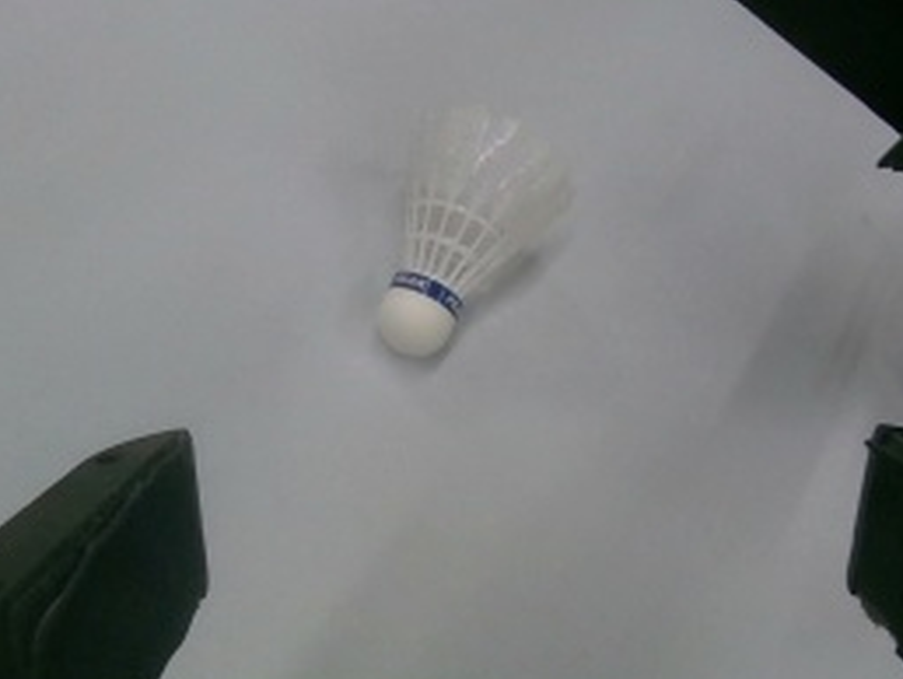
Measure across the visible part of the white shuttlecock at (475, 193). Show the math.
True size ≈ 6.8 cm
Endpoints: (390, 288), (528, 135)
Size in pixels = √((528 − 390)² + (288 − 135)²) = 206 px
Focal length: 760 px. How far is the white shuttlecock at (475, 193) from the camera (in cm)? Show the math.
Depth = focal length × true size ÷ size in pixels = 760 × 6.8 ÷ 206 = 25.1 cm
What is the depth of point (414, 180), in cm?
26.0
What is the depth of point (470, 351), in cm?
27.7
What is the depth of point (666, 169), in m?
0.351
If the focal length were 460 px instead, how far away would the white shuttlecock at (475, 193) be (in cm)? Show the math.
Depth = focal length × true size ÷ size in pixels = 460 × 6.8 ÷ 206 = 15.2 cm
